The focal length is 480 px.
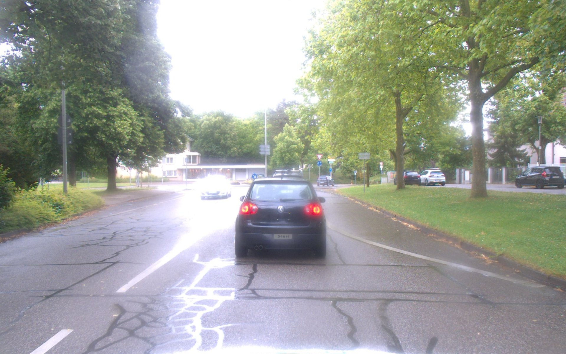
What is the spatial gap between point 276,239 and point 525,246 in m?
4.93

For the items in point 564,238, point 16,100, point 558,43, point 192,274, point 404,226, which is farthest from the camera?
point 16,100

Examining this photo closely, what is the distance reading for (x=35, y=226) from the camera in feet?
47.4

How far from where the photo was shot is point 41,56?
53.5 feet

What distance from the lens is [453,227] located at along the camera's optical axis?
1296cm

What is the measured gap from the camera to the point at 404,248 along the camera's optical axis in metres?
10.5

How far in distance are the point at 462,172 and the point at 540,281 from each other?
51750 mm

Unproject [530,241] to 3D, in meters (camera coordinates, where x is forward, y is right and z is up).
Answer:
(9.73, 4.96, -1.31)

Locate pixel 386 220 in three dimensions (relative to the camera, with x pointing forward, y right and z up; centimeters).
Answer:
(1739, 360, -161)

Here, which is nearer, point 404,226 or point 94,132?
point 404,226

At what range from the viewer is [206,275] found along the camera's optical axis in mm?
7281

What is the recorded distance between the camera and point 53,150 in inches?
1232

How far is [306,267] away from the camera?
8141mm

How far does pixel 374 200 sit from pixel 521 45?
1953cm

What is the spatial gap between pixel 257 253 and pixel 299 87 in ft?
78.2

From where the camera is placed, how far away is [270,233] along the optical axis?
835 cm

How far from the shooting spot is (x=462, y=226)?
13197 millimetres

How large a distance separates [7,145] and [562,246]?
143 feet

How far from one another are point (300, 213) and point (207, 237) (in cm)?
418

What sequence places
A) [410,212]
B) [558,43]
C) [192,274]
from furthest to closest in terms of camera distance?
[410,212] > [558,43] > [192,274]

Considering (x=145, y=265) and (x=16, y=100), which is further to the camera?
(x=16, y=100)

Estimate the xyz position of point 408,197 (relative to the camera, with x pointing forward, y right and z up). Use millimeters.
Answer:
(27447, 6988, -1286)
